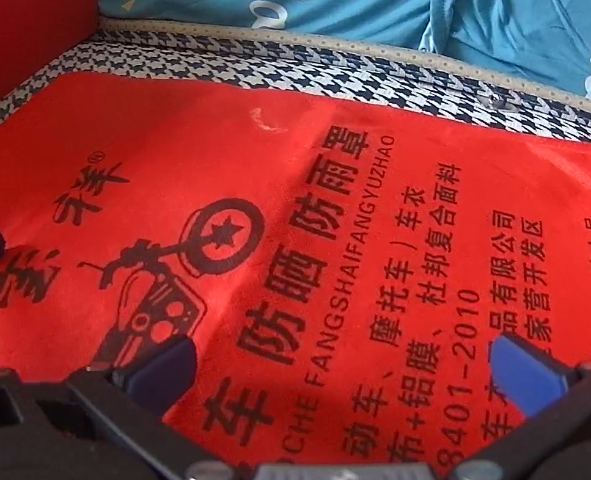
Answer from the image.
Measured from the camera, the spot at pixel (261, 43) is 379 millimeters away.
The z-distance from the camera to the spot at pixel (325, 230) is 214 millimeters.
Comparing how far the spot at pixel (232, 310) and the spot at pixel (58, 400) are from the camera, the nearer is the spot at pixel (58, 400).
As far as I can tell, the spot at pixel (231, 143) is 260 millimeters from the camera.
From where the picture was taken, the spot at pixel (427, 137) is about 260 millimeters away.
Between the spot at pixel (394, 93) and the spot at pixel (427, 137), the distance is 79 millimeters.
In this image, the depth of the spot at pixel (394, 93) is roughly 323 millimeters.
The estimated distance from the spot at pixel (232, 310) to the spot at pixel (325, 230) is 61 millimeters.
